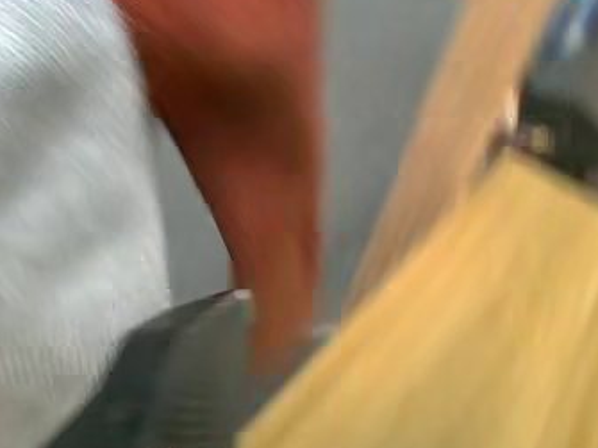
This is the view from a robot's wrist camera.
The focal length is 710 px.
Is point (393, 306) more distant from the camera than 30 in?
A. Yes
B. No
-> B. No
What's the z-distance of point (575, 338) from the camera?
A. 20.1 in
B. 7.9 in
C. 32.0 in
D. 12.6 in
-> D. 12.6 in
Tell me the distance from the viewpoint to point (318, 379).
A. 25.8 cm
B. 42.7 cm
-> A. 25.8 cm
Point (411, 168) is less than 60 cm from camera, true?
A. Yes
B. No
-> A. Yes
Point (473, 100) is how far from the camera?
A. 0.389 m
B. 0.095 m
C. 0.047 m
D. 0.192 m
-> A. 0.389 m
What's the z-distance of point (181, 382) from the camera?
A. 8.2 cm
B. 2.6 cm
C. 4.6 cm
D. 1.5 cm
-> A. 8.2 cm
